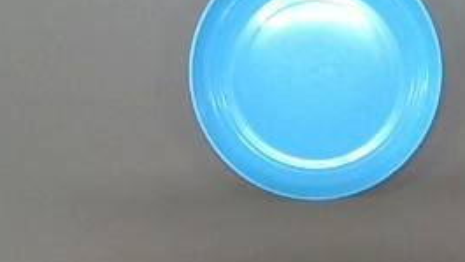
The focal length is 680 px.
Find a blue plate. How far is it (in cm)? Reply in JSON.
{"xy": [316, 65], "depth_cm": 54.4}
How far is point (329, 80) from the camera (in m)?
0.55
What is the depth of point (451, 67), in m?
0.55
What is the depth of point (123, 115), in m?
0.57
